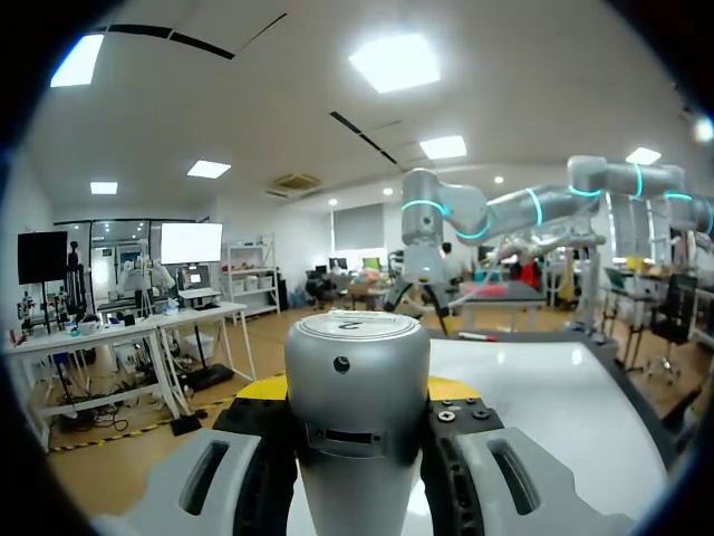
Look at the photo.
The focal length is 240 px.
the probe located at <357, 413> depth value = 0.2 ft.
depth to the spot at <293, 243> = 18.2 ft.
the spot at <412, 370> camera range = 0.2 ft.
nearer to lens (the spot at <370, 166> / the spot at <463, 220>) = The spot at <463, 220>.
distance between the probe located at <357, 413> and the spot at <270, 290> = 17.5 ft.
depth to the spot at <270, 290> = 16.3 ft.
